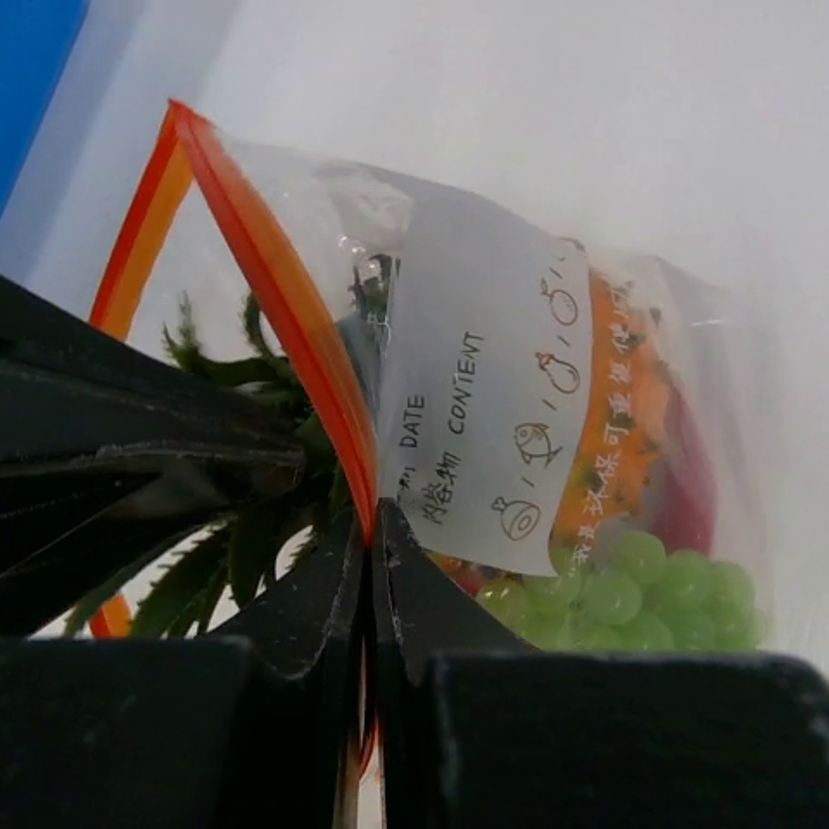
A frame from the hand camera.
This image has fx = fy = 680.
Depth estimate for the white label, please. In inches, please. Return JSON. Answer: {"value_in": 6.2}
Quick question, how long is the white label in inches? Return JSON. Answer: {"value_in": 3.3}
